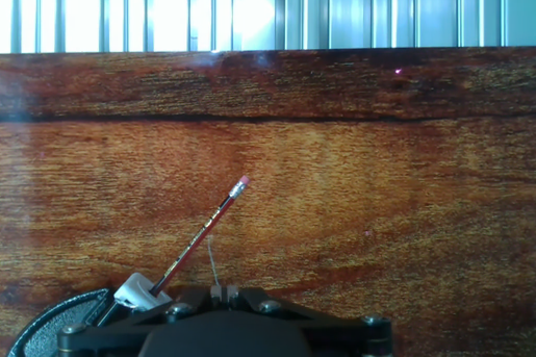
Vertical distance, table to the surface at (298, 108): 0.0 inches.
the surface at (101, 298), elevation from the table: 0.8 inches.
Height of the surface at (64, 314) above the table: 0.6 inches.
